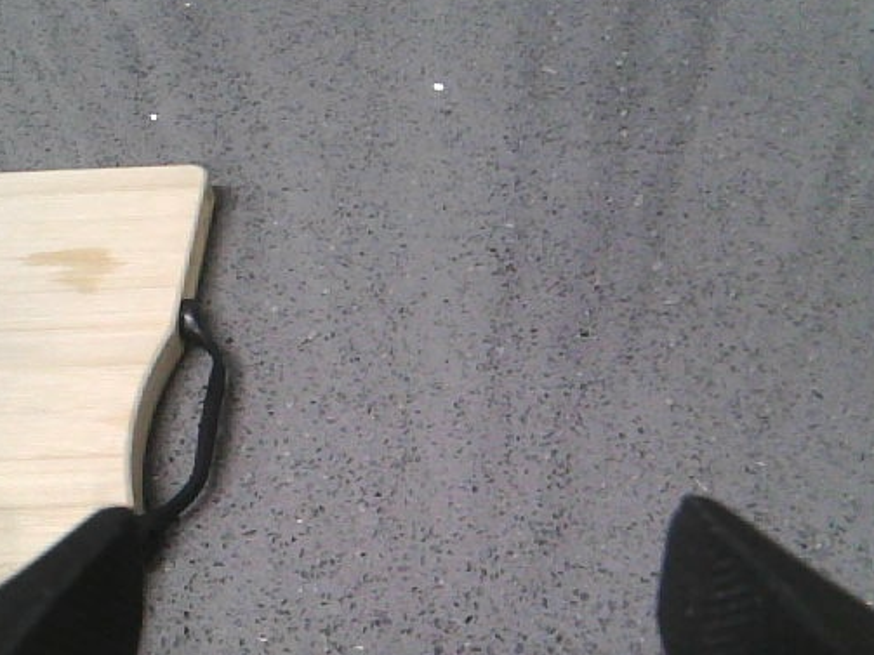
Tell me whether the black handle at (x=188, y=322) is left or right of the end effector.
left
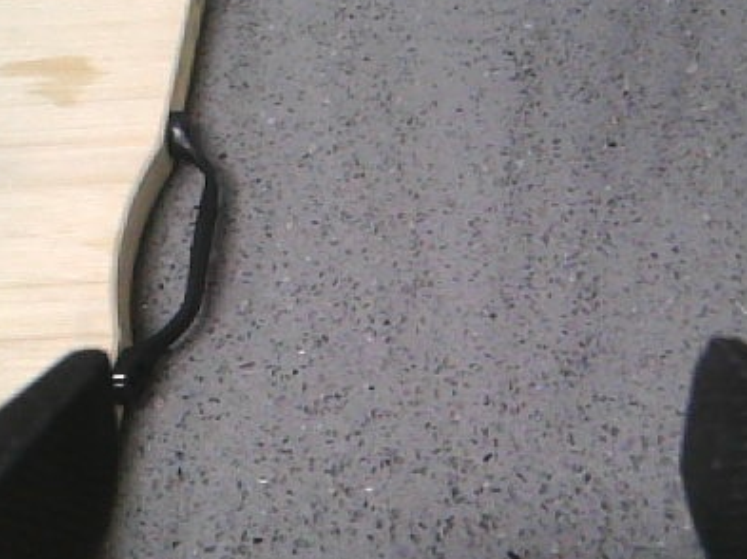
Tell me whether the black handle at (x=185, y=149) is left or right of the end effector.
left
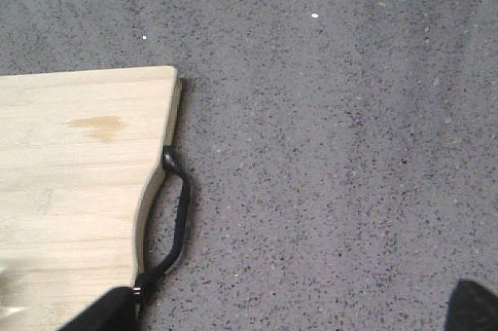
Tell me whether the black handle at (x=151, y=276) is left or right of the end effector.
left
